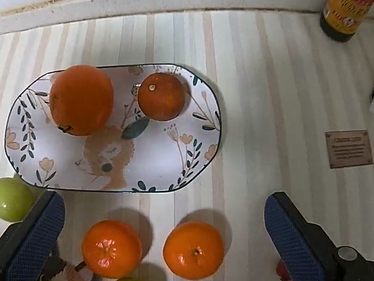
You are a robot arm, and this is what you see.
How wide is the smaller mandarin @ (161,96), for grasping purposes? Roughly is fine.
6 cm
